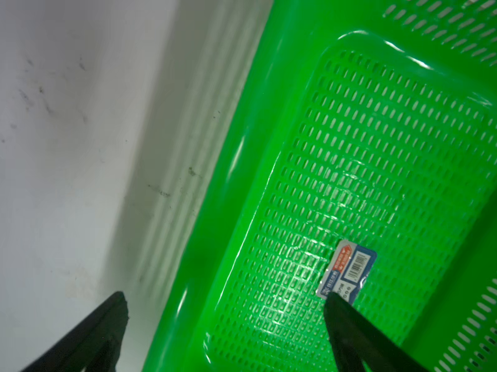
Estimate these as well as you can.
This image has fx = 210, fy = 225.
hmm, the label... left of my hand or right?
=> Right.
